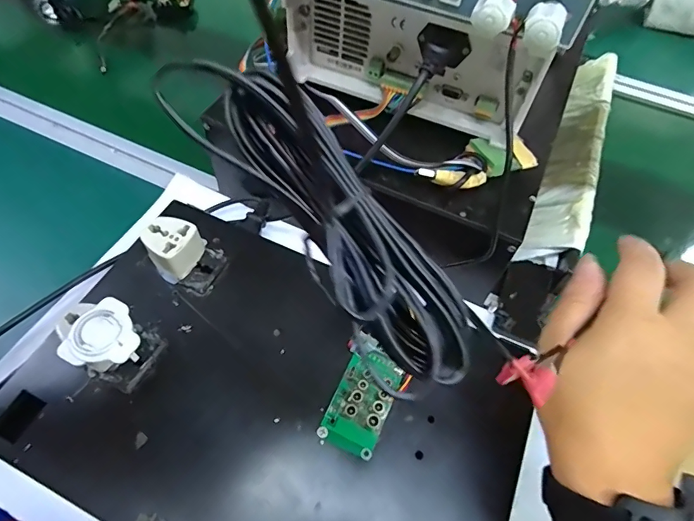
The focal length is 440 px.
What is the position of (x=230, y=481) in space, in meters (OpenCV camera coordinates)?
(-0.076, 0.143, 0.285)

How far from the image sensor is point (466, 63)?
0.35 m

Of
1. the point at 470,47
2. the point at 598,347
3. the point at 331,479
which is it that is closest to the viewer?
the point at 598,347

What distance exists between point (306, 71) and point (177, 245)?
0.647ft

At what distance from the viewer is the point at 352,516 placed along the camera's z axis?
27.5 cm

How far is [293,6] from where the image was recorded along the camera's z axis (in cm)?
36.0

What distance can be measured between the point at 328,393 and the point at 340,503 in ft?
0.23

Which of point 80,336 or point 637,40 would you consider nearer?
point 80,336

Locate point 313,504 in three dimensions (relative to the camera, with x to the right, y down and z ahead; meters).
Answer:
(-0.022, 0.155, 0.278)

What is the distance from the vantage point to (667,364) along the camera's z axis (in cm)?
20.3

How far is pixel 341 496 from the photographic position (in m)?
0.28

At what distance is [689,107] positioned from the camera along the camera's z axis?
576mm

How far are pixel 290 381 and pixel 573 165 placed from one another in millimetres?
384

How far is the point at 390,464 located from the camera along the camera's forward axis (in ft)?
0.96

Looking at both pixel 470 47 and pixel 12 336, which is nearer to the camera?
pixel 470 47

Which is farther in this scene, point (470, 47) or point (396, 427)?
point (470, 47)

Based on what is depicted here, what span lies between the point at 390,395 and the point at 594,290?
15.2 cm

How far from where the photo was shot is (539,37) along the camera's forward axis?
0.25 m

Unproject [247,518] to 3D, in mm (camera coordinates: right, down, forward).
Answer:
(-62, 161, 273)

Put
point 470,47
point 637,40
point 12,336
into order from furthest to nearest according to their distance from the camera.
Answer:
point 637,40, point 12,336, point 470,47

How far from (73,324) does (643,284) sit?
341mm

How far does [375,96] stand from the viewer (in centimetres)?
39.8

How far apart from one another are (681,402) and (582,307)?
0.06 meters
